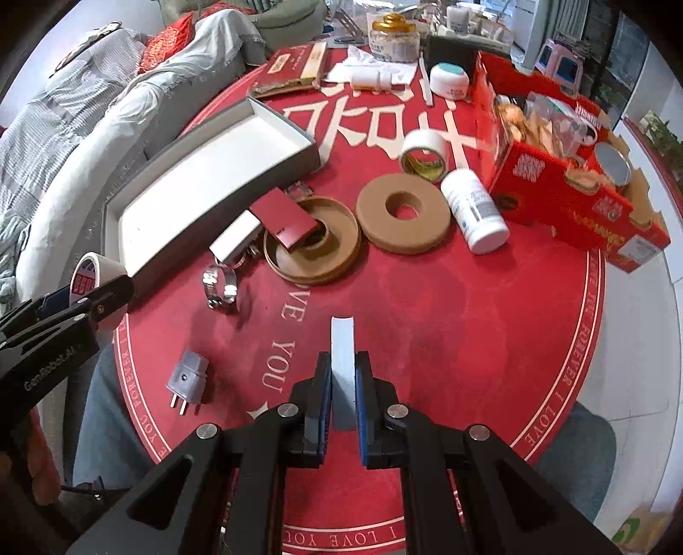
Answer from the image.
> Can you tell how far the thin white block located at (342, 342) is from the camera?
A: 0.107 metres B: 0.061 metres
A
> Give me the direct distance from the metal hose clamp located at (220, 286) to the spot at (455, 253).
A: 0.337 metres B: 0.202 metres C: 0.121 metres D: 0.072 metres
B
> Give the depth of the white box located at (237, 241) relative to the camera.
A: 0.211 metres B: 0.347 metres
A
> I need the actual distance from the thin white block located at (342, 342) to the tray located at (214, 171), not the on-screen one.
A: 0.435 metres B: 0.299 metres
B
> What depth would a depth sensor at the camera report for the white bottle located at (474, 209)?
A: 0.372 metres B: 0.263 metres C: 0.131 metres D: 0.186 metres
D
